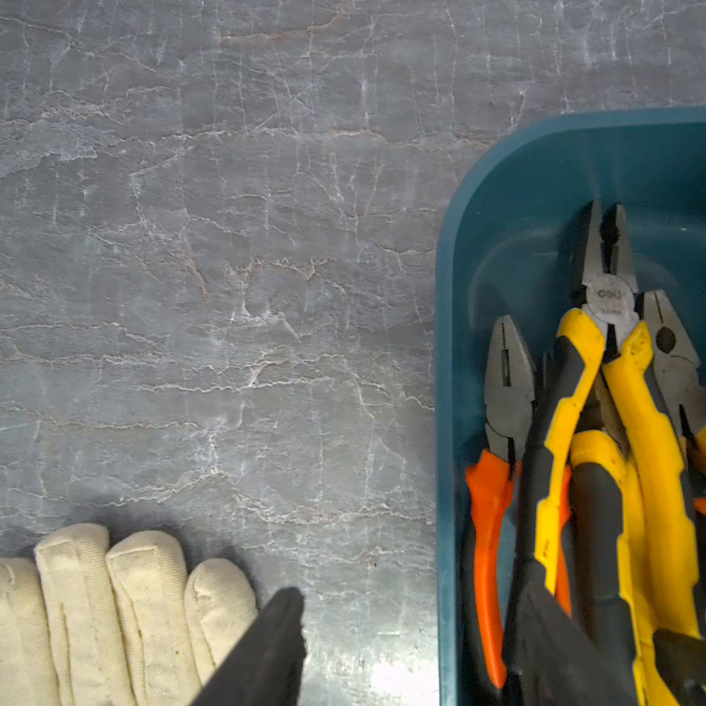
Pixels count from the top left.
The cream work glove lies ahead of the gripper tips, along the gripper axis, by 57 millimetres.
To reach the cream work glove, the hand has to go left.
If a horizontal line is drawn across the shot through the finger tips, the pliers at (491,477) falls above it.
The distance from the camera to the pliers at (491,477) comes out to 167 millimetres.
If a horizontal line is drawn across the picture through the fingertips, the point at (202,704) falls below it.
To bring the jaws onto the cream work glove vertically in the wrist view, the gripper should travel 99 millimetres down.
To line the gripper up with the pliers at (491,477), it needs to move 35 millimetres to the right.
